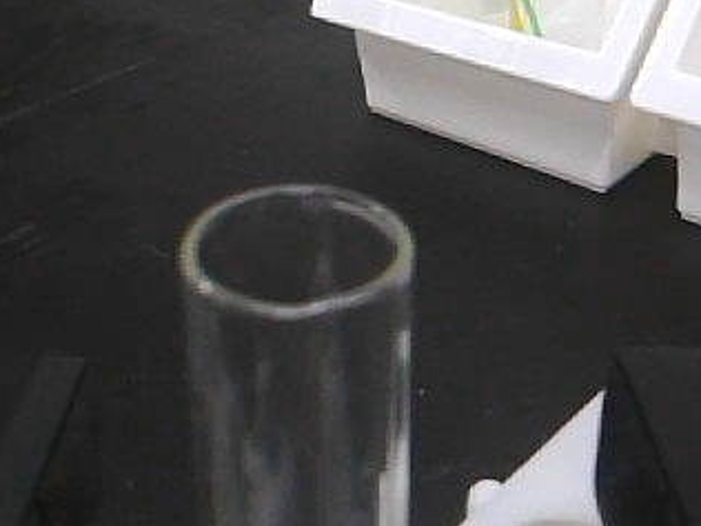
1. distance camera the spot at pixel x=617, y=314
16.3 in
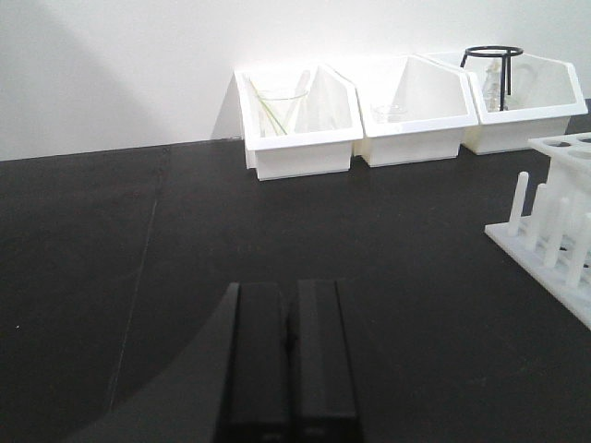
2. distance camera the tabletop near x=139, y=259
18.7 in
